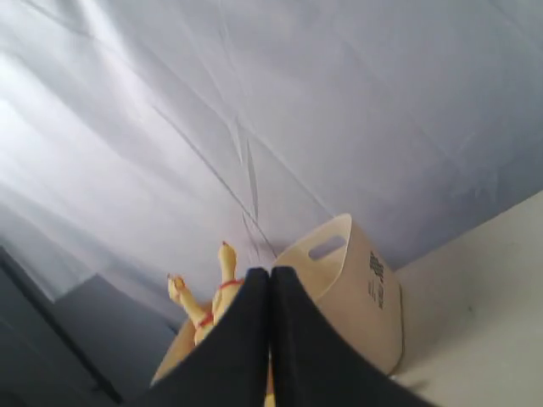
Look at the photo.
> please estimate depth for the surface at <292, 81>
The depth is 0.774 m.
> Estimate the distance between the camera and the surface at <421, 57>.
Roughly 0.707 m from the viewpoint.
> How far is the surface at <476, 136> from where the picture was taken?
I'd estimate 0.741 m.
